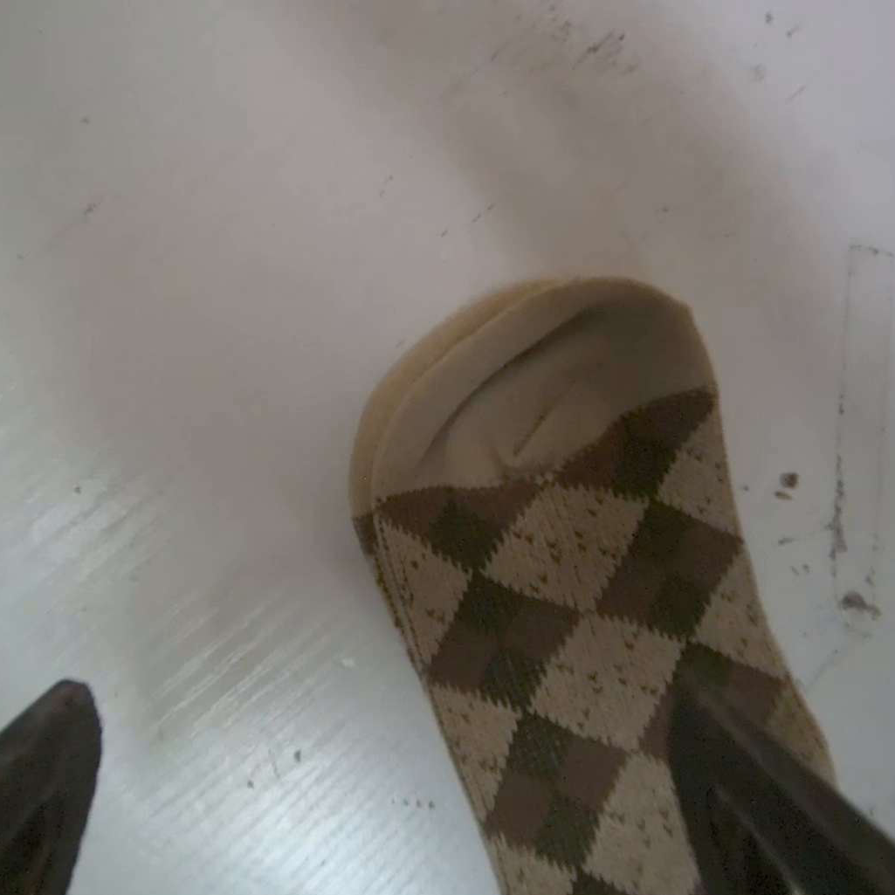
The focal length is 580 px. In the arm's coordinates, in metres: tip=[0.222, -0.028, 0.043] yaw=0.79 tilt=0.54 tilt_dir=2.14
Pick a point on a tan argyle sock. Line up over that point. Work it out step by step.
Tan argyle sock: at (540, 480)
Spot straight below the gripper: (359, 634)
Error right in the picture ≈ 0.041 m
Error up in the picture ≈ 0.032 m
Picture right, in the arm's axes = (cos(yaw), sin(yaw)) = (cos(0.79), sin(0.79)) = (0.704, 0.710)
Picture up, in the arm's axes = (-sin(yaw), cos(yaw)) = (-0.710, 0.704)
Move = error right × picture right + error up × picture up = 0.041 × (0.704, 0.710) + 0.032 × (-0.710, 0.704) = (0.006, 0.052) m
Target = tip + move = (0.222, -0.028) + (0.006, 0.052) = (0.228, 0.024) m
Distance to move = √(0.006² + 0.052²) = 0.052 m
Lined up to begin with (within 0.02 m)? 0.052 ≥ 0.02, so no
